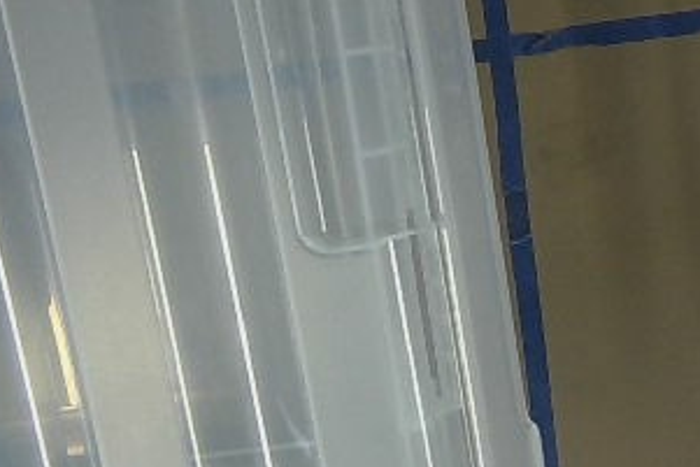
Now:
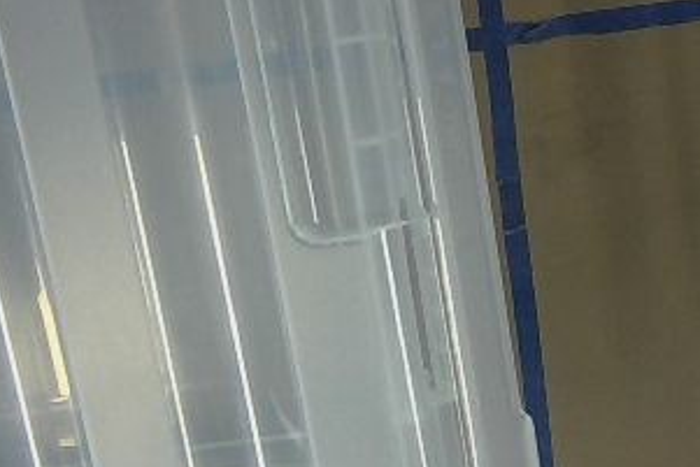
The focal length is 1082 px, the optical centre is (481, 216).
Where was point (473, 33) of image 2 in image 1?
[479, 44]
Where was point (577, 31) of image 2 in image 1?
[583, 42]
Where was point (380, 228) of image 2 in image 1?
[387, 238]
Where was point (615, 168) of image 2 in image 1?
[620, 178]
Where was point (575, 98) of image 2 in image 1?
[581, 109]
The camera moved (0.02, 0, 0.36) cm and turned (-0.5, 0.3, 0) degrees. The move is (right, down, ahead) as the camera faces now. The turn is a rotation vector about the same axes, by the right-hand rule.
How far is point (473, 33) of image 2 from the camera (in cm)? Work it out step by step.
Match in image 1: (479, 44)
Lens distortion: small
With the camera's turn undone = (479, 44) rotated by (0.5, -0.3, 0) degrees = (473, 34)
Disparity in y = 34 - 33 = 1 px, too small to triangulate
Depth ~ 45.5 cm
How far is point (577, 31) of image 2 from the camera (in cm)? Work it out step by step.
Match in image 1: (583, 42)
Lens distortion: small
With the camera's turn undone = (583, 42) rotated by (0.5, -0.3, 0) degrees = (577, 32)
Disparity in y = 32 - 31 = 1 px, too small to triangulate
Depth ~ 45.7 cm
